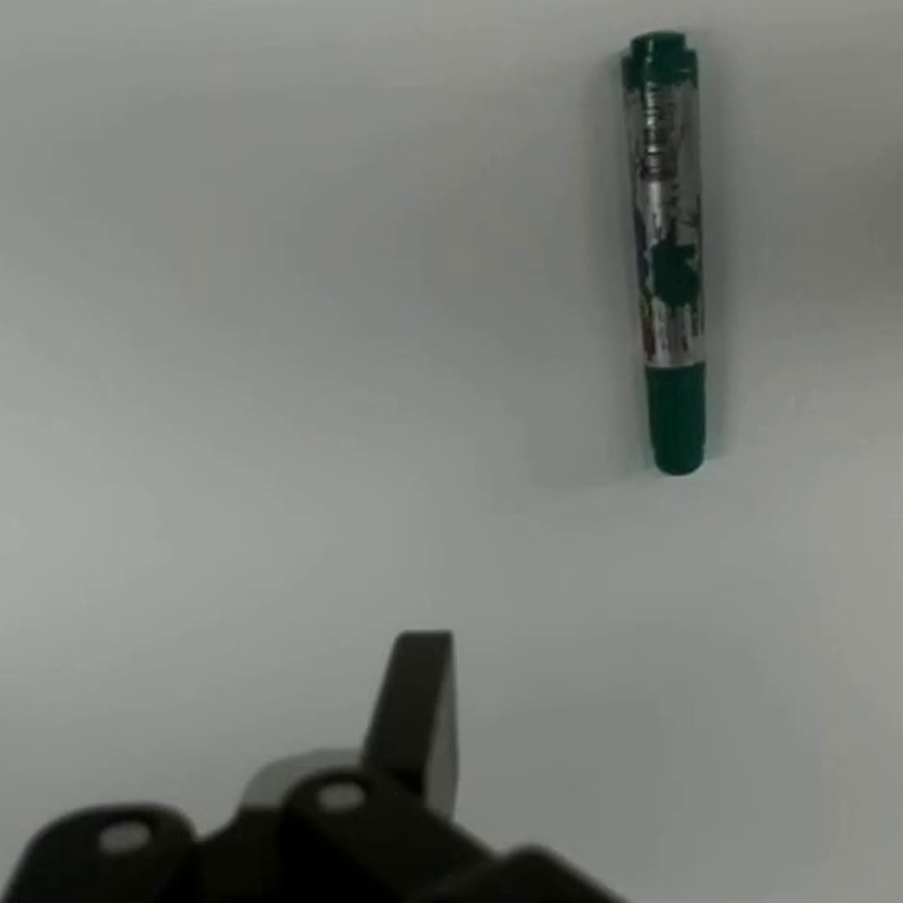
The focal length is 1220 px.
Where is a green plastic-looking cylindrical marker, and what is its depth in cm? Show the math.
Location: (661, 57)
Edge pixels: (658, 32), (671, 472)
Apparent size = sqrt((671 - 658)^2 + (472 - 32)^2) = 440 px
Physical size: about 11.9 cm
Depth = focal length * physical size / apparent size = 1220 * 11.9 / 440 = 33.0 cm
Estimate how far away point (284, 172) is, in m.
0.333
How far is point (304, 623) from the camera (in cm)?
38.6
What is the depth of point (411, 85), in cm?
32.6
